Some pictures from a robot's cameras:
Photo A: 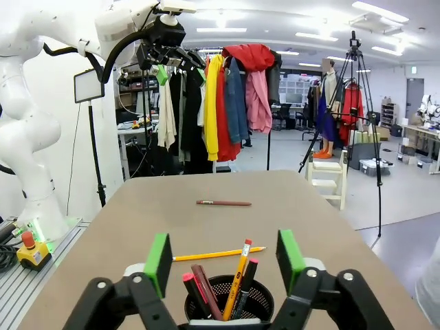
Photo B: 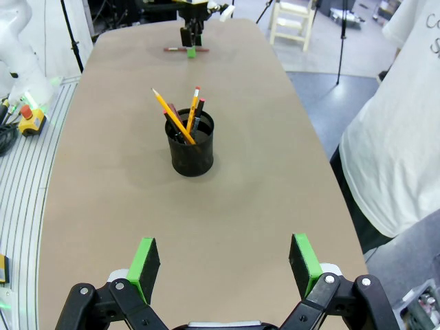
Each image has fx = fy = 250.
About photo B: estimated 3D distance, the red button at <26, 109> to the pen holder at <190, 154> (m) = 0.64
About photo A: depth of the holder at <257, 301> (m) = 0.23
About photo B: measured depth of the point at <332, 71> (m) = 2.27
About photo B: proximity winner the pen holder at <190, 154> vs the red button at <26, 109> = pen holder
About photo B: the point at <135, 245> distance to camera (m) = 0.40
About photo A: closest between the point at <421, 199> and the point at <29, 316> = point at <29, 316>
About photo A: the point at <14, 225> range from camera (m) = 0.69
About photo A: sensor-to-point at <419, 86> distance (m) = 4.52
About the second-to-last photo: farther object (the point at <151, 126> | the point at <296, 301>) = point at <151, 126>
